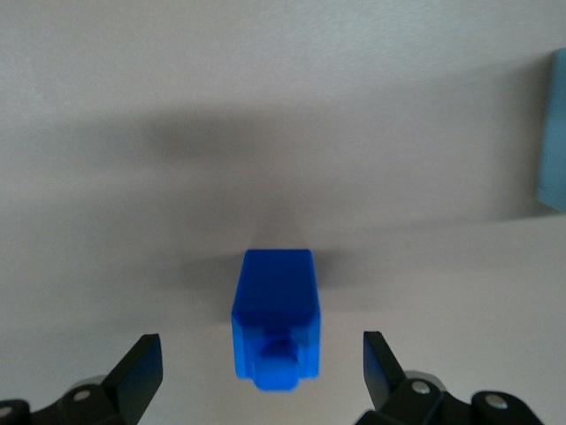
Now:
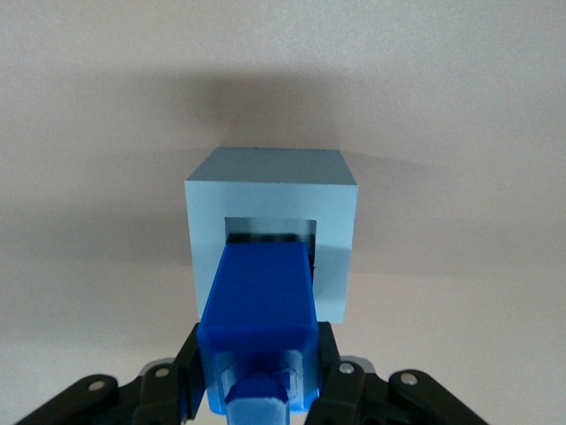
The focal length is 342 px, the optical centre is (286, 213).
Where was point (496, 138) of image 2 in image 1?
out of view
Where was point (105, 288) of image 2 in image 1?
[372, 271]
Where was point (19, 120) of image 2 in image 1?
[299, 59]
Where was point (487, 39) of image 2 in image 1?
out of view
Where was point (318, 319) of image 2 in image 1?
moved
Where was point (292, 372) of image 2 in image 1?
moved
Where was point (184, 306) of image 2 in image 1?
[468, 281]
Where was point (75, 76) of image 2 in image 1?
out of view
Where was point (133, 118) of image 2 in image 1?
[447, 32]
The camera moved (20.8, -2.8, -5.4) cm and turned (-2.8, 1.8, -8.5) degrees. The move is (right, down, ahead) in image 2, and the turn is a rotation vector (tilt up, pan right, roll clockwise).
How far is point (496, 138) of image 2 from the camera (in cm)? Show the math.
In image 1: out of view, so can't triangulate
Depth ~ 24.1 cm
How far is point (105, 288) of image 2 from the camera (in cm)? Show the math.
In image 1: (372, 271)
Lens distortion: small
With the camera's turn undone = (372, 271) rotated by (2.8, -1.8, 8.5) degrees = (352, 265)
Shift in x = 352 - 105 = 247 px
Pixels from centre = 352 - 286 = 66 px
Depth = (focal length * move right - pixels from centre * move ahead) / shift = (342 * 20.8 - 66 * (-5.4)) / 247 = (7113.6 - (-356.4)) / 247 = 7470 / 247 = 30.2 cm
